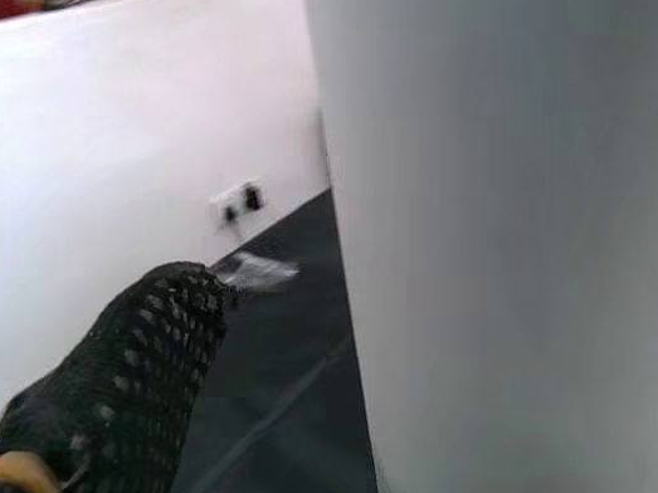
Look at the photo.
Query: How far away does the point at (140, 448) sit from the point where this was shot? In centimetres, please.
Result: Estimated at 6.3 cm.
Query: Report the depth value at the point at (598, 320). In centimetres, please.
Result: Around 4.9 cm.
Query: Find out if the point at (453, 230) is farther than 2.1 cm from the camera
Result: yes
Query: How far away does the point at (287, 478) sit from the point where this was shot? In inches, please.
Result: Somewhere near 9.2 in.
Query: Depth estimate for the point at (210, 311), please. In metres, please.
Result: It's roughly 0.085 m from the lens.
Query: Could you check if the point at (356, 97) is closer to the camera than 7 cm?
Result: yes
